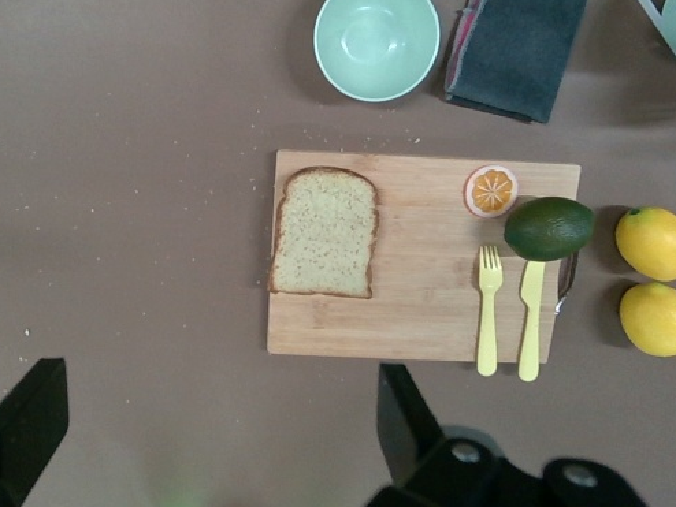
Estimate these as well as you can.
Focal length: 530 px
Operator: Tell me the along-axis distance from the gripper's tips to the smaller slice at [327, 211].
Robot: Around 411 mm
Operator: Test item: indicate whether the smaller slice at [327, 211] is located left or right of the gripper.
Robot: Right
